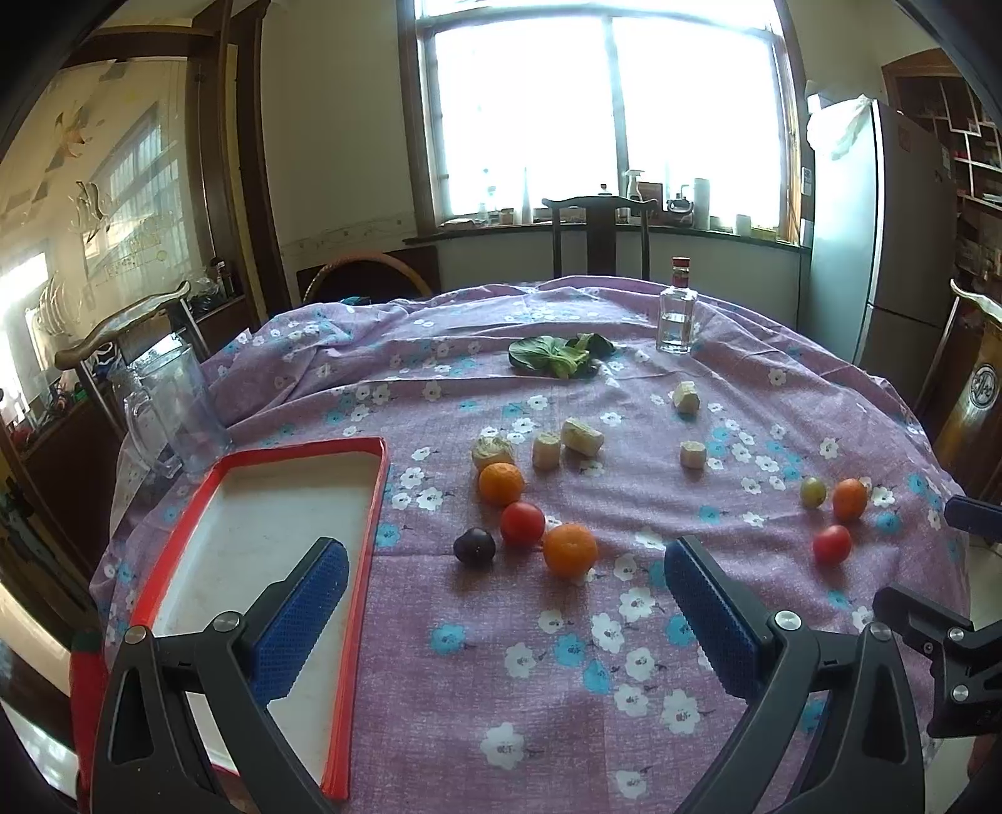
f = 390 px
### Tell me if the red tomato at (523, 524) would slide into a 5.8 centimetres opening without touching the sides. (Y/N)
Y

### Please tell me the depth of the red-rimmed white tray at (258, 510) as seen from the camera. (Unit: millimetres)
Around 309 millimetres.

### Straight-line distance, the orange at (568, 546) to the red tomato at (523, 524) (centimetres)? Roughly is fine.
About 4 centimetres, straight-line.

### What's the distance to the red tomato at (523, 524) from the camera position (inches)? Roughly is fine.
The depth is 10 inches.

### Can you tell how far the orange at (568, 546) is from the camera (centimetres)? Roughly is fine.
I'd say 23 centimetres.

